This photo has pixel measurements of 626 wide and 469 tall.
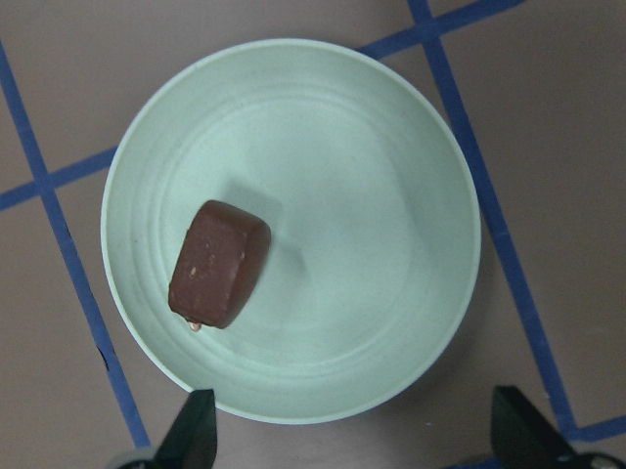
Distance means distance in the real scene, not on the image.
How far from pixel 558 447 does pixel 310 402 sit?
0.159m

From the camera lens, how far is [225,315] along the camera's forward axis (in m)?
0.223

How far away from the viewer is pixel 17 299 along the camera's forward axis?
28.2 cm

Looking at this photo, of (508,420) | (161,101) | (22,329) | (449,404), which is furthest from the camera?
(22,329)

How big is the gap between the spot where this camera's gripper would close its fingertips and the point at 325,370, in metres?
0.101

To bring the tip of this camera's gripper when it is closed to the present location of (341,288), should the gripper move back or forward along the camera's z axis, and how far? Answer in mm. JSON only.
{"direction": "forward", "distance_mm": 97}

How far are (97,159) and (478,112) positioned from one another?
222 millimetres

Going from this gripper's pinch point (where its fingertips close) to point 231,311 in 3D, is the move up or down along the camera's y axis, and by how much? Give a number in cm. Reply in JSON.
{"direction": "up", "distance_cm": 2.0}

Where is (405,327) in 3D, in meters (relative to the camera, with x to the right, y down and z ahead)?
(0.049, 0.052, 0.251)

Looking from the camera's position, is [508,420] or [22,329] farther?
[22,329]

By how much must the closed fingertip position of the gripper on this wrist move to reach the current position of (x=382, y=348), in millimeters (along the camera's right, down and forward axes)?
(25, 6, 93)

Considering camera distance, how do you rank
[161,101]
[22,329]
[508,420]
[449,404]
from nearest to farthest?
[508,420] < [161,101] < [449,404] < [22,329]

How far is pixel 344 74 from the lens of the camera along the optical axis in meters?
0.237

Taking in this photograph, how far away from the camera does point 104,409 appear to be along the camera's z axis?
281 mm

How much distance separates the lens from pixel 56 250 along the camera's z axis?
0.277 m

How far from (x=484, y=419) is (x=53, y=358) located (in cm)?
26.3

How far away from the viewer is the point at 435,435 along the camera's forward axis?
26.1cm

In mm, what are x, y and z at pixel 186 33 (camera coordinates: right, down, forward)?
(-75, -115, 260)

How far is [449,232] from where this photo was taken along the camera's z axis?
0.239 meters

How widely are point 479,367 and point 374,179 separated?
12.2 cm

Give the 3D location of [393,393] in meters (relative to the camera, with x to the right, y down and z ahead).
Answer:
(0.039, 0.083, 0.234)

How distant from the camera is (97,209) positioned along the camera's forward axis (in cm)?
27.2

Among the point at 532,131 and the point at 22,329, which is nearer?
the point at 532,131

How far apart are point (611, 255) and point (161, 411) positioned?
275mm

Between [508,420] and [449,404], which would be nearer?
[508,420]

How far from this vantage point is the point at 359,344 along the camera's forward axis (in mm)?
258

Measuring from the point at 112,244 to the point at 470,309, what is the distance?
7.95 inches
